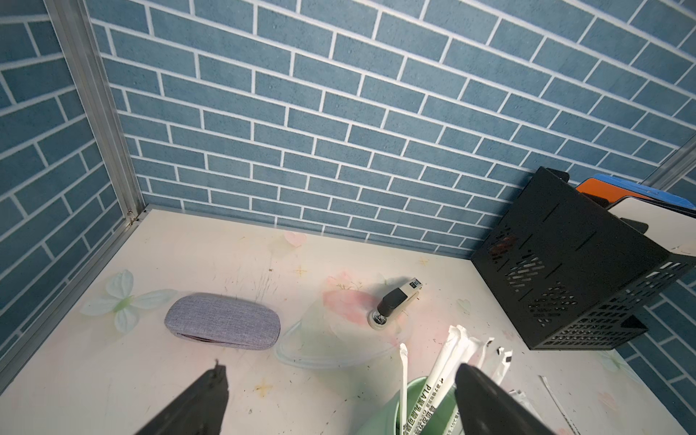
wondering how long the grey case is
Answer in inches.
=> 6.3 in
